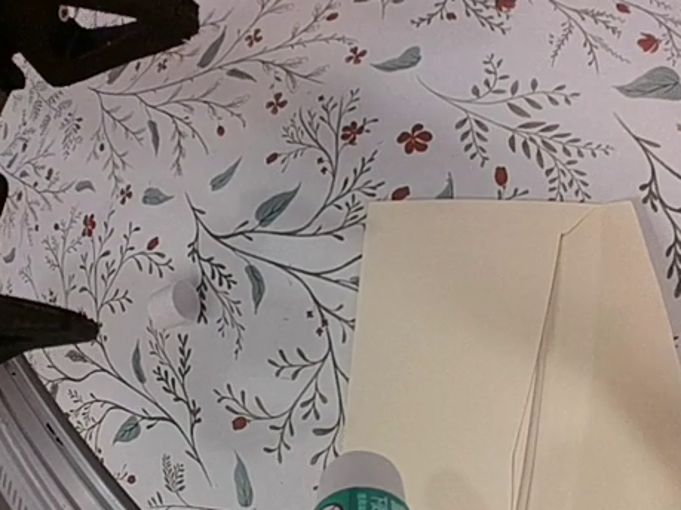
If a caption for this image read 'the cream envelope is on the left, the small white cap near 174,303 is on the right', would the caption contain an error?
yes
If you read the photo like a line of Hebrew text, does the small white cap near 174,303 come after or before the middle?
after
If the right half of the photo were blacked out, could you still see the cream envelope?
no
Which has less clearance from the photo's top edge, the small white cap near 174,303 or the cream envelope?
the small white cap
